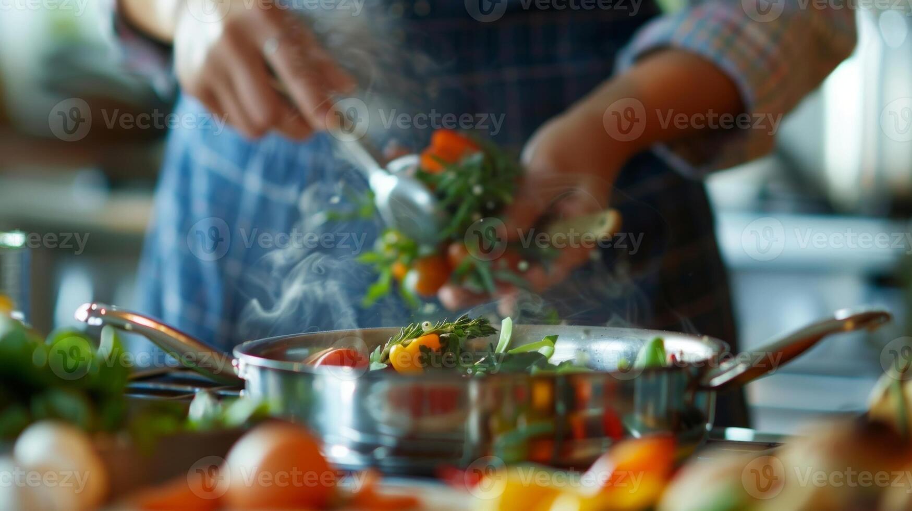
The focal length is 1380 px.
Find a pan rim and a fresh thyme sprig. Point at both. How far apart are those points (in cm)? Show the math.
Pan rim: pixel (298, 367), depth ≈ 74.4 cm
Fresh thyme sprig: pixel (440, 328), depth ≈ 88.1 cm
Offset across the image ≈ 7.7 cm
Depth offset = 88.1 - 74.4 = 13.7 cm
Distance = sqrt(offset across the image^2 + depth offset^2) = sqrt(7.7^2 + 13.7^2) = 15.7 cm
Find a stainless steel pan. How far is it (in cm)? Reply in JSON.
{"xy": [487, 402], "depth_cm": 71.4}
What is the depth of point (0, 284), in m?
1.002
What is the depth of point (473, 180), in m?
1.126
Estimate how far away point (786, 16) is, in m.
1.273
